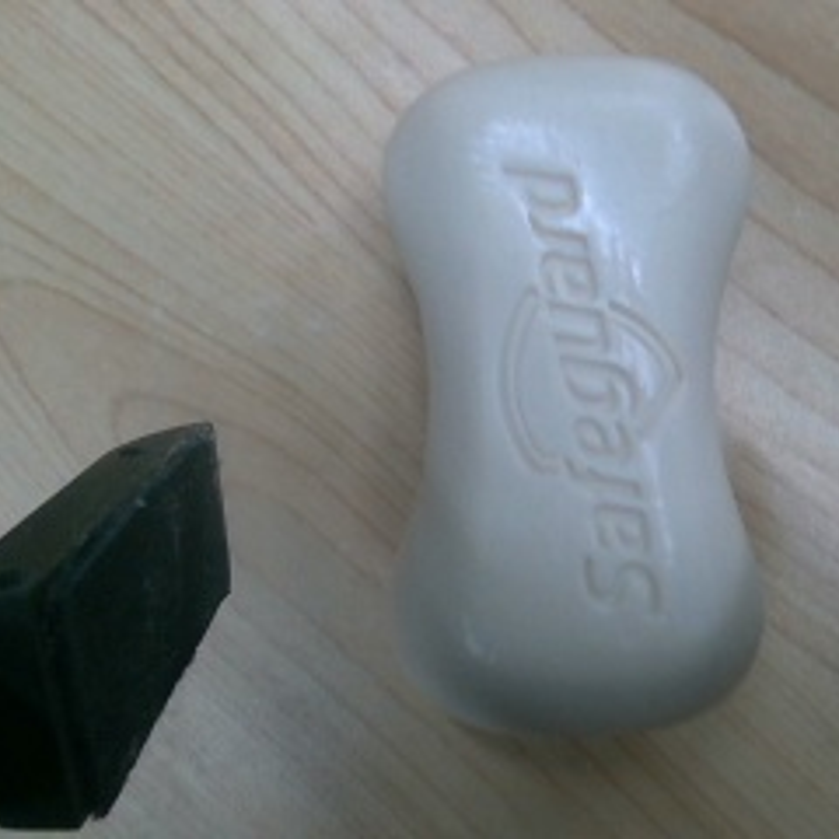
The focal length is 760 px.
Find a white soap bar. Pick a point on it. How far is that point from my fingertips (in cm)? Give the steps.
Where the fingertips would meet: pixel (548, 463), depth ≈ 11.2 cm
White soap bar: pixel (571, 396), depth ≈ 9.3 cm
Ahead = object depth - fingertip depth = 9.3 - 11.2 = -1.9 cm
Right of the fingertips ≈ 0.1 cm
Down from the fingertips ≈ -0.9 cm
Straight-line distance = √(ahead² + right² + down²) = √((-1.9)² + 0.1² + (-0.9)²) = 2.1 cm
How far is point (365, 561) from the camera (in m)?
0.124
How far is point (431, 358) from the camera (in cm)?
10.1
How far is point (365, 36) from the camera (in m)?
0.127
